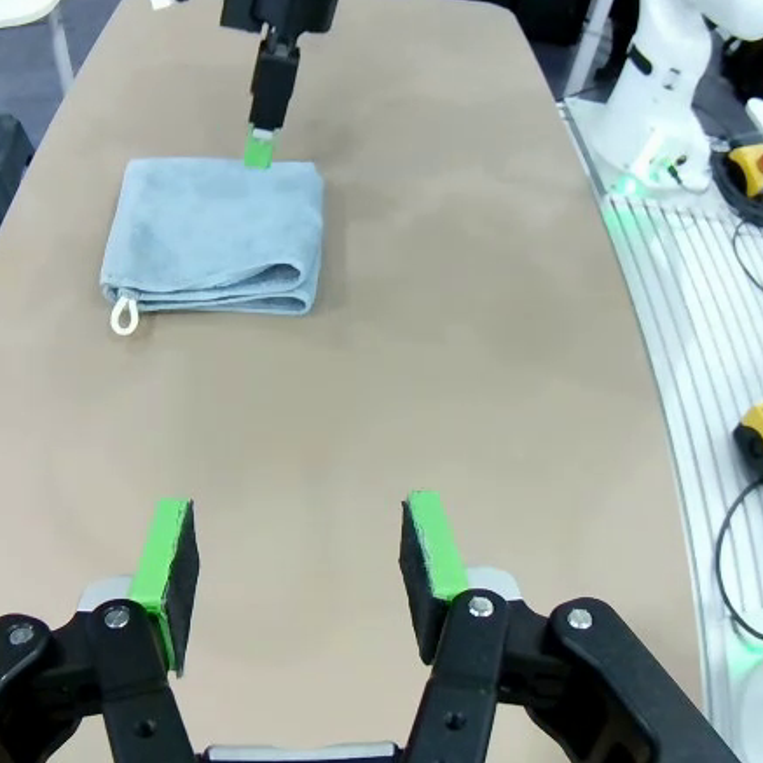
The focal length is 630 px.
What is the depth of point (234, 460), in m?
0.439
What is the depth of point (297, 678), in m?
0.358
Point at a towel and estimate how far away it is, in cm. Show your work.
Pixel: (208, 233)
Opposite edges: (107, 247), (320, 247)
Apparent size = 320 - 107 = 213 px
Actual size ≈ 18.7 cm
Depth = focal length · actual size / apparent size = 630 · 18.7 / 213 = 55.3 cm
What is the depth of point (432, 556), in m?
0.118
